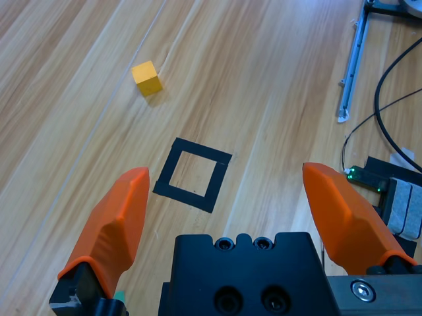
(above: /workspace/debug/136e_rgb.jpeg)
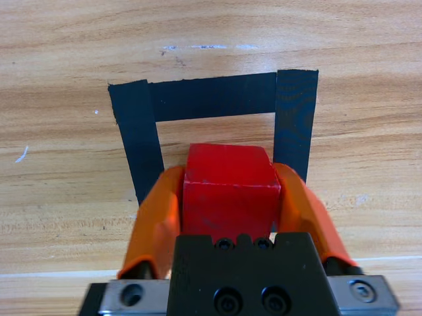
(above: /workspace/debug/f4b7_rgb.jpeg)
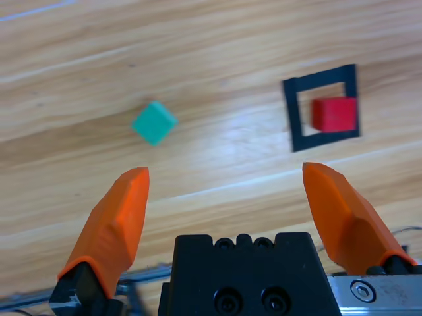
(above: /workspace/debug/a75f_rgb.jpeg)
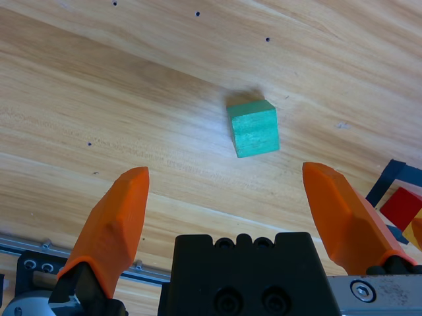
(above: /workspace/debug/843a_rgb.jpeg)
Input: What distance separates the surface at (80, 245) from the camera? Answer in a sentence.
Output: Its depth is about 3.3 inches.
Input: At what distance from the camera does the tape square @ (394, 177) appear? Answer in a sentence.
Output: The camera is 12.0 inches from the tape square @ (394, 177).
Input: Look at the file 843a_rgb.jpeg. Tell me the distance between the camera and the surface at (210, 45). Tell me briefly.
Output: 9.4 inches from the camera.
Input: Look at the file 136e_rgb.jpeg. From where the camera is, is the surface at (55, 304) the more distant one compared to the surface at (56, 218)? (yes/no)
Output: no
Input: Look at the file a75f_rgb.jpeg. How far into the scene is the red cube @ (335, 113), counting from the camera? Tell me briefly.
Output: Close to 12.6 inches.
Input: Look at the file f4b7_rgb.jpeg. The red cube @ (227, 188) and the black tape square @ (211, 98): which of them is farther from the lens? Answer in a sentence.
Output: The black tape square is farther.
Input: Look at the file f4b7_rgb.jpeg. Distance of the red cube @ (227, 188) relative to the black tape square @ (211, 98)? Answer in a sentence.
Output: It comes to 1.9 inches.
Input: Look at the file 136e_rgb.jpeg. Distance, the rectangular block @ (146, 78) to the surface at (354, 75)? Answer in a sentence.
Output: I get 14.1 inches.
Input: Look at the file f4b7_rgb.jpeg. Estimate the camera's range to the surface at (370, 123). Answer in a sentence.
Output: The depth is 5.3 inches.
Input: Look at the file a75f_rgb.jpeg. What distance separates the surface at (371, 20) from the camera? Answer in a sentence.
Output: It's about 12.9 inches away.
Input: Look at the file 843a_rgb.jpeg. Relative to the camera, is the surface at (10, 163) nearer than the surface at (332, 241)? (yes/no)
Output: no
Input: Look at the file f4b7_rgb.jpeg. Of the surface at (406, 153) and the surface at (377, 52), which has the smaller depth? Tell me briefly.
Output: The surface at (377, 52), I think.
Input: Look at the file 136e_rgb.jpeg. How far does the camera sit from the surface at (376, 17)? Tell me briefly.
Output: Estimated at 19.4 inches.
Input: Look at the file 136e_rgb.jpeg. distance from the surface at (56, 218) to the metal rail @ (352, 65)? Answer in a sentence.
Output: That's roughly 22.4 inches.
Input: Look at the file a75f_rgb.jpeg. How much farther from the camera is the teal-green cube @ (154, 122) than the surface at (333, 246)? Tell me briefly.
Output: Roughly 8.3 inches farther from the camera.
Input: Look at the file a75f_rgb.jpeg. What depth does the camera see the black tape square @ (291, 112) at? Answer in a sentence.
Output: I'd say 14.1 inches.
